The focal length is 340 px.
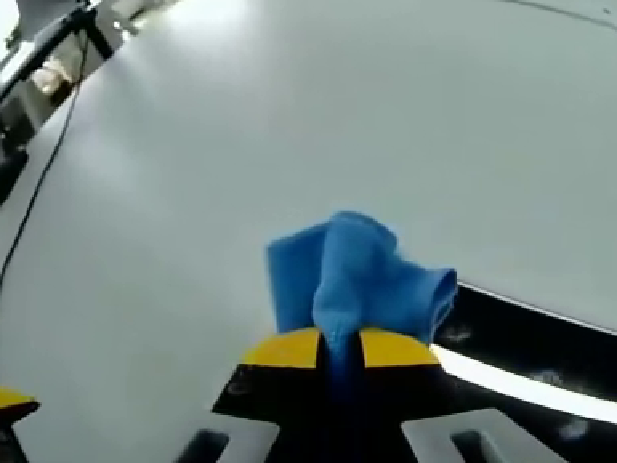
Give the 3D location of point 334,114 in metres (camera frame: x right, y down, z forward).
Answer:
(0.017, -0.078, 0.216)

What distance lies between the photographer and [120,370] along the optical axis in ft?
0.538

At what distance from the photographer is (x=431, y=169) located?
17.3 centimetres

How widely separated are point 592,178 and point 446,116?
0.325 feet

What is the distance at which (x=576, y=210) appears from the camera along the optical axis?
0.134 m

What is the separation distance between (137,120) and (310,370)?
0.307 metres

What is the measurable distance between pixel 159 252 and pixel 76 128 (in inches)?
11.39

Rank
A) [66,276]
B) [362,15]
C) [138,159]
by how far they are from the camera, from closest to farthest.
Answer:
[66,276] → [138,159] → [362,15]

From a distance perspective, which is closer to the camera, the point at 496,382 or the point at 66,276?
the point at 496,382

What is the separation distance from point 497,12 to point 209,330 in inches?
13.72

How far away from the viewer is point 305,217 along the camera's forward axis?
181 millimetres

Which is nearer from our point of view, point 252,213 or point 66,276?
point 252,213

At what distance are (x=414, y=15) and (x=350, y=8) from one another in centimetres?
7.4

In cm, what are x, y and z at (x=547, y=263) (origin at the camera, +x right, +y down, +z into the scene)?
(10.9, 1.9, 12.9)

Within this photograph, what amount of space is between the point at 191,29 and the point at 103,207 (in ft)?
1.003

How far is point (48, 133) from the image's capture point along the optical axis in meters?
0.383

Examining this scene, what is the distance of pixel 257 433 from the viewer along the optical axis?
61 mm

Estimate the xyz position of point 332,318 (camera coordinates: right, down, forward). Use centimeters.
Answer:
(0.8, 3.0, 11.3)

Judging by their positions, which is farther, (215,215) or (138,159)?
(138,159)

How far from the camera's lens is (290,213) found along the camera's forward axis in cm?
18.5

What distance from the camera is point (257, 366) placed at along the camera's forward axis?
0.085 metres

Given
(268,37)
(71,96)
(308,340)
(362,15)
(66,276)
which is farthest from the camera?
(71,96)

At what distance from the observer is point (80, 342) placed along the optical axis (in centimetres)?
18.1
